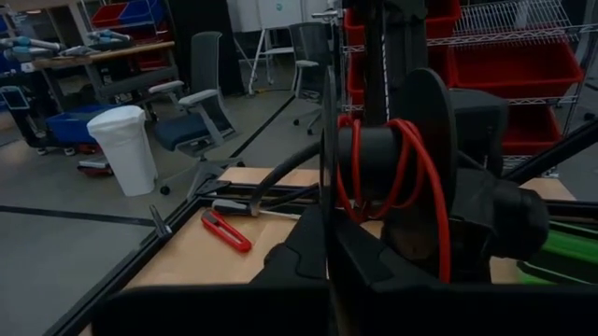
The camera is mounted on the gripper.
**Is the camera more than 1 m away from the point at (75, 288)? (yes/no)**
yes

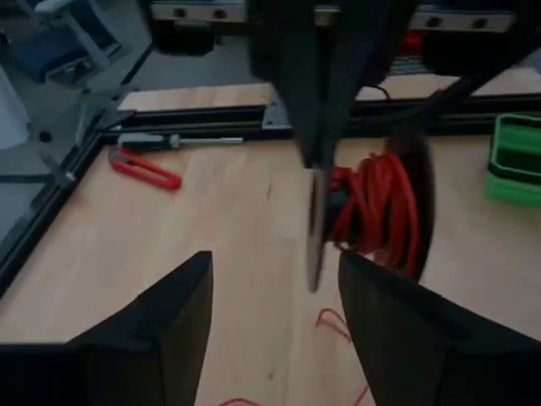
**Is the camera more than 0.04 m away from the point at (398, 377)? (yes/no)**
yes

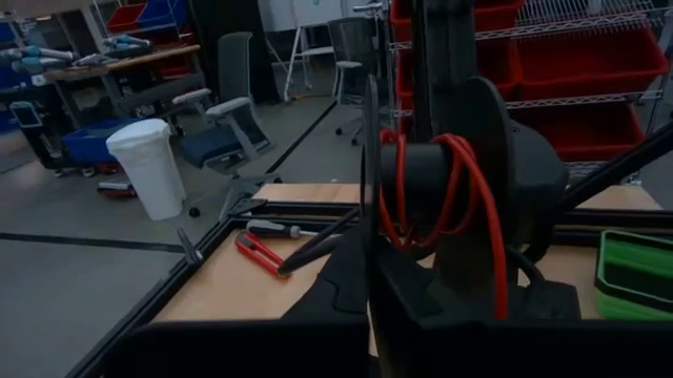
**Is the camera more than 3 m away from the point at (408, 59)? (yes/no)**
no

